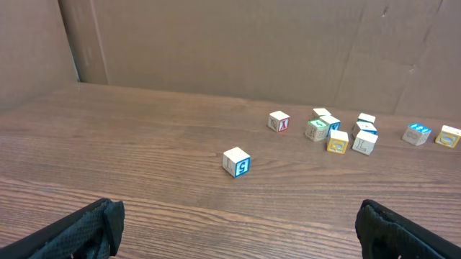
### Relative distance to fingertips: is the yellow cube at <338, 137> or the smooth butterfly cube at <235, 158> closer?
smooth butterfly cube

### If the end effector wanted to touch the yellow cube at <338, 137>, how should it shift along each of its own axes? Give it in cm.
19.1 to the right, 12.3 down, 29.7 forward

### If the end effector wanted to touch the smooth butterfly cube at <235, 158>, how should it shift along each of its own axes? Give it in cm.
0.6 to the right, 11.9 down, 22.4 forward

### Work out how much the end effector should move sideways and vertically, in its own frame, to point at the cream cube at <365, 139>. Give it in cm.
24.0 to the right, 12.6 down

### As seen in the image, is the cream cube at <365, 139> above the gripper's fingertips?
yes

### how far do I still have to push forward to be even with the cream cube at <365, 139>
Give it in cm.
29.8

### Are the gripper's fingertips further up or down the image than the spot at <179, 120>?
down

